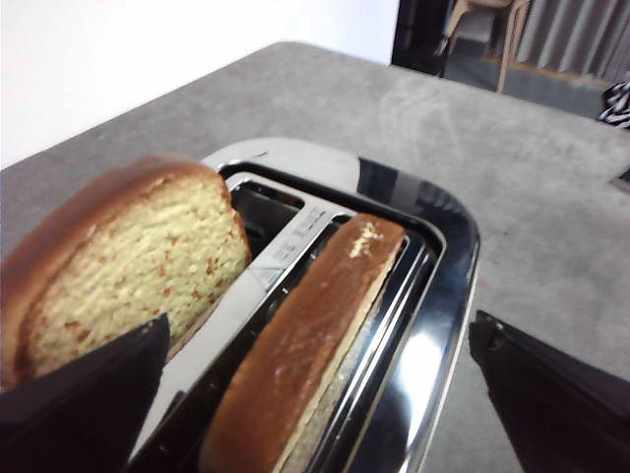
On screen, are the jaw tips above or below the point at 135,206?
In the image, the jaw tips are below the point at 135,206.
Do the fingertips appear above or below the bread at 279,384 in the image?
In the image, the fingertips are above the bread at 279,384.
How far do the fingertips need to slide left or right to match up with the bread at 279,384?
1.0 cm left, roughly.
